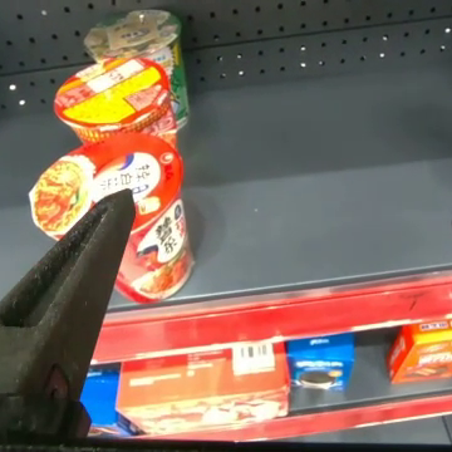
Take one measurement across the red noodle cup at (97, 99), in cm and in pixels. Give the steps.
Actual size ≈ 9.1 cm
Opposite edges: (55, 98), (170, 102)
Size in the image = √((170 − 55)² + (102 − 98)²) = 115 px
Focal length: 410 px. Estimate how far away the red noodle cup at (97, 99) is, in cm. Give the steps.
Distance = focal length × actual size / size in the image = 410 × 9.1 / 115 = 32.4 cm
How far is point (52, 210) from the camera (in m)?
0.240
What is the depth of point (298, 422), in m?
0.683
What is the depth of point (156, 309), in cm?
32.0
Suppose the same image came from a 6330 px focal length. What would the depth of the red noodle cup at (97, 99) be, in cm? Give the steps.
Distance = focal length × actual size / size in the image = 6330 × 9.1 / 115 = 500.9 cm
